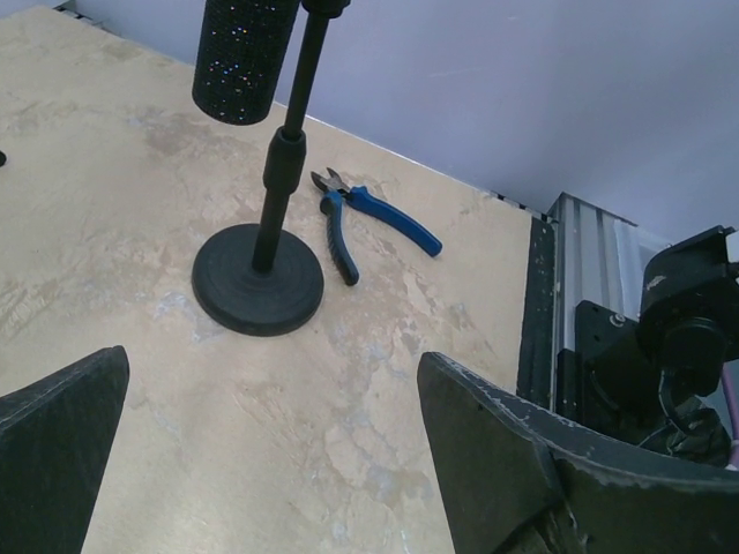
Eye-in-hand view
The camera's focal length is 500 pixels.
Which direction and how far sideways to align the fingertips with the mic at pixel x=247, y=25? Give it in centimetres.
It comes to 1.6 centimetres left.

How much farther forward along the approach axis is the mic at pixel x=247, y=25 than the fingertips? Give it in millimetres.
164 millimetres more.

